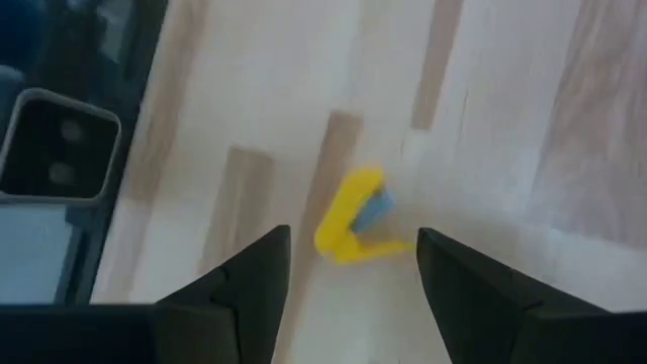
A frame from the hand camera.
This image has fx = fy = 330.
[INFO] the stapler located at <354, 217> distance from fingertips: 0.020 m
